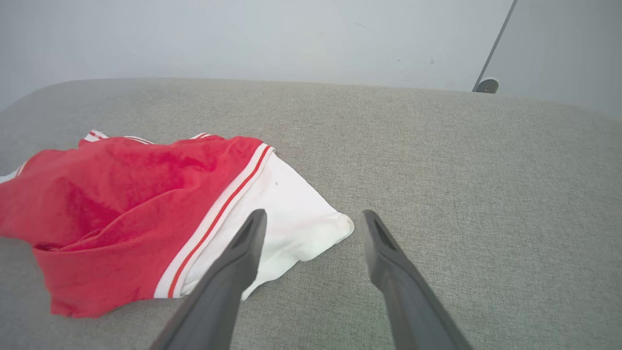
shallower of point (151, 19) and point (289, 253)	Point (289, 253).
point (92, 316) distance to camera	6.5 inches.
3D distance between point (92, 316) and point (532, 311)	12.3 inches.
depth at point (89, 45)	22.4 inches.
distance camera to point (532, 311)	6.3 inches.
lens-to-point (159, 239) distance	6.9 inches.
true distance point (289, 253) to point (89, 45)	30.8 inches.
point (118, 334) range from camera	6.8 inches.
